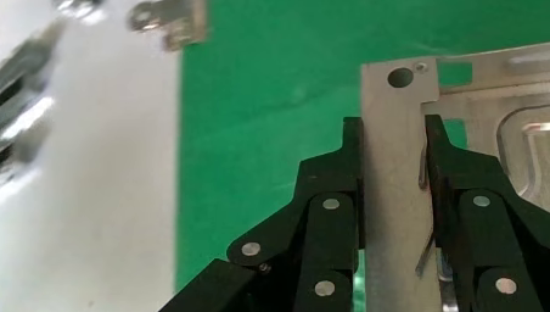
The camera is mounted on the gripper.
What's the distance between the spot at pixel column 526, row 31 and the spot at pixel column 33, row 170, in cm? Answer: 48.6 centimeters
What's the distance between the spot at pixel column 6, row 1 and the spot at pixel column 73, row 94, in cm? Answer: 23.4 centimeters
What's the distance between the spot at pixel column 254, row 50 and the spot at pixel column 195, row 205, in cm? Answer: 9.4 centimeters
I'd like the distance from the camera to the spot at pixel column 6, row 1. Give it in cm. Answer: 70.2 centimeters
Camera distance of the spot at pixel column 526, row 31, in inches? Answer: 8.8 inches
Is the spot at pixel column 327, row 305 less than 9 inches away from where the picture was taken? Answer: yes
